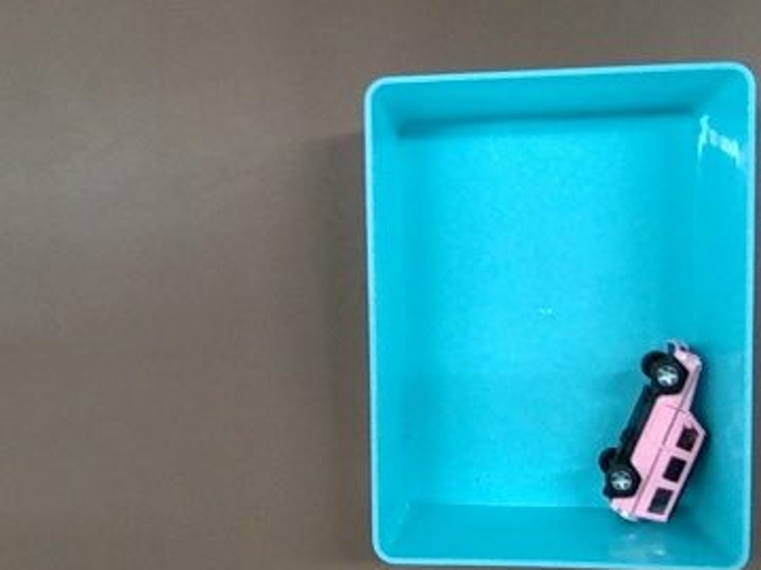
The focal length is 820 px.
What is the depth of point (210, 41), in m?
0.643
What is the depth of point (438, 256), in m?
0.630
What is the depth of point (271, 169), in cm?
64.4
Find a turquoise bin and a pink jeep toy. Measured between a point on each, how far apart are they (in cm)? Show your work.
Turquoise bin: at (563, 214), depth ≈ 61.5 cm
Pink jeep toy: at (647, 471), depth ≈ 57.2 cm
Gap across the image ≈ 19.2 cm
Depth gap = 61.5 − 57.2 = 4.3 cm
Total distance = √(gap across the image² + depth gap²) = √(19.2² + 4.3²) = 19.7 cm
